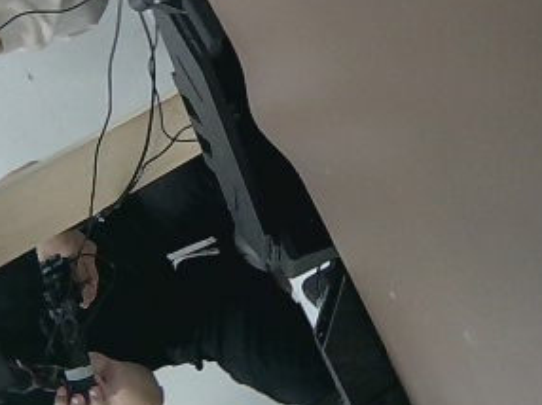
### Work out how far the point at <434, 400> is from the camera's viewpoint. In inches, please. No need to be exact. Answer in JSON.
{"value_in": 28}

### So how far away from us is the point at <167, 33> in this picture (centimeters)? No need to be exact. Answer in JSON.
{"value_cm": 76}

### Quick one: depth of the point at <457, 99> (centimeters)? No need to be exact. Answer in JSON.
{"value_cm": 41}

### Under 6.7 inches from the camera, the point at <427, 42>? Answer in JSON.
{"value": false}

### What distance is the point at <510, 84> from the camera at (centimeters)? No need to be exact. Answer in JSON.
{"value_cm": 37}

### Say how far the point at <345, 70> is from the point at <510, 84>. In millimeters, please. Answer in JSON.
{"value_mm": 158}

